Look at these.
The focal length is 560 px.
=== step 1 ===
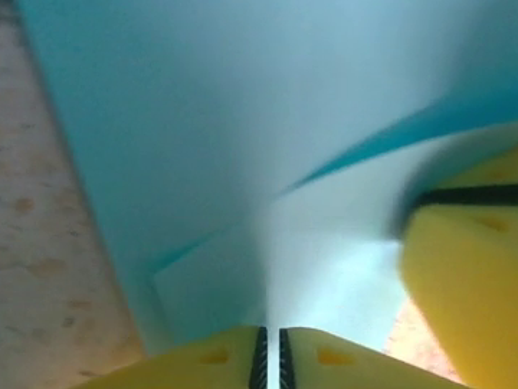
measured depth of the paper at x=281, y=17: 7.1 centimetres.
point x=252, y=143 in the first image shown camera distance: 7.9 centimetres.
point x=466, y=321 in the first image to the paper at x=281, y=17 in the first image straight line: 5.7 centimetres.
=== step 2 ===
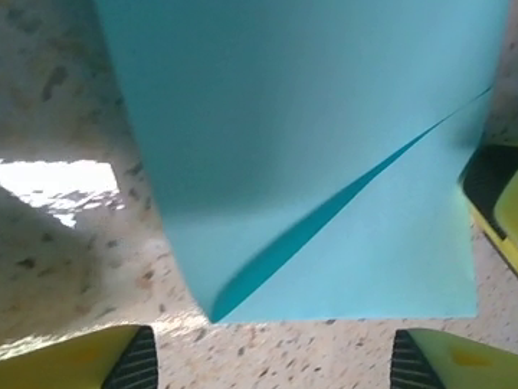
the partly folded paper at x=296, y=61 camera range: 9.7 centimetres.
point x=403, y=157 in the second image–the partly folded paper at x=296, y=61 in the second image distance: 4.7 centimetres.
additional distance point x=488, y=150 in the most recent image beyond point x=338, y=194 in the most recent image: 2.6 centimetres.
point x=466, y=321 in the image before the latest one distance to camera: 9.1 centimetres.
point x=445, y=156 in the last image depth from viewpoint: 14.4 centimetres.
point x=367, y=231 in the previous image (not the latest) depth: 10.4 centimetres.
